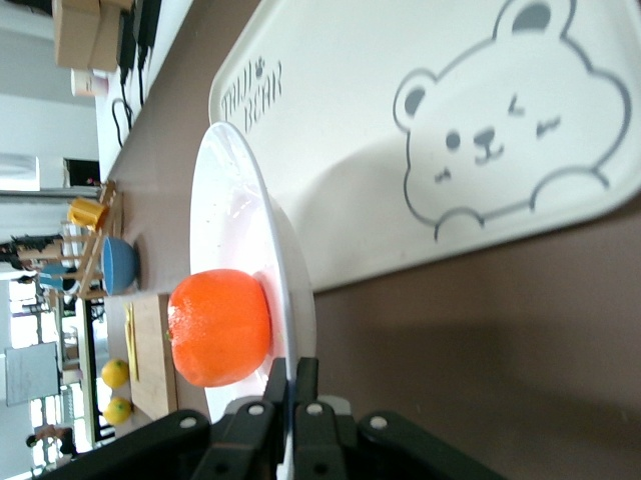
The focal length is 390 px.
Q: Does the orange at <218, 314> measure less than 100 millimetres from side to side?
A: yes
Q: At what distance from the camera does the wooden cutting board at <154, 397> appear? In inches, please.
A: 28.9
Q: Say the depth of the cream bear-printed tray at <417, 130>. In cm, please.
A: 23.1
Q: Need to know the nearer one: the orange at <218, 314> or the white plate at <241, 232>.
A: orange
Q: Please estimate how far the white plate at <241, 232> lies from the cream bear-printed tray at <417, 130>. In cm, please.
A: 13.3
